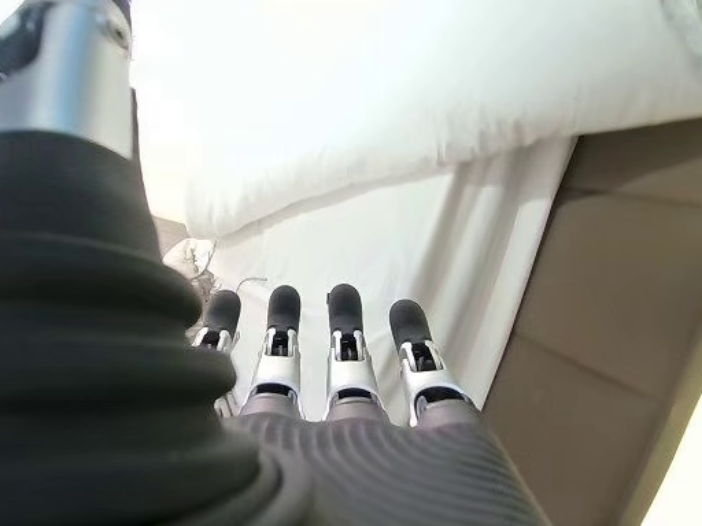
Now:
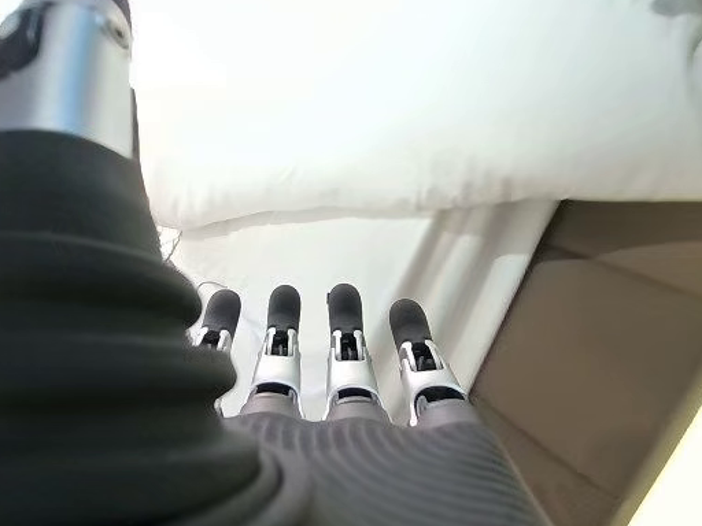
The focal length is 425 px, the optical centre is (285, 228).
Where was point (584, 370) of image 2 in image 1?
[615, 291]
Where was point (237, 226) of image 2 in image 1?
[271, 223]
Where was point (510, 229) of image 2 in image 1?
[528, 176]
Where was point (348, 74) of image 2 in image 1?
[361, 60]
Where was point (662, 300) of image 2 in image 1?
[679, 215]
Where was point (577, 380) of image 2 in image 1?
[610, 301]
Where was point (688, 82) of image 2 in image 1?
[666, 10]
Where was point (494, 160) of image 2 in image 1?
[503, 108]
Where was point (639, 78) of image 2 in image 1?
[621, 14]
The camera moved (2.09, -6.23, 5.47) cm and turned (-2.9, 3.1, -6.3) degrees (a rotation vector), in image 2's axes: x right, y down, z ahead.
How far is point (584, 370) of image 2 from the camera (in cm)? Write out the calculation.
Same point in image 1: (615, 291)
Lens distortion: too large to triangulate
Depth by eye ≈ 44.7 cm
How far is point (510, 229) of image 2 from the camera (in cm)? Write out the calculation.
Same point in image 1: (528, 176)
Lens distortion: small
Without the rotation = (528, 176) rotated by (2.9, -3.1, 6.3) degrees = (505, 181)
Shift in y = 181 - 229 = -48 px
Pixels from centre = 181 - 228 = -47 px
Depth = (focal length × move down - pixels from centre × move ahead) / shift = (425 × (-6.23) - (-47) × 5.47) / (-48) = (-2647.75 - (-257.09)) / (-48) = -2390.66 / (-48) = 49.8 cm
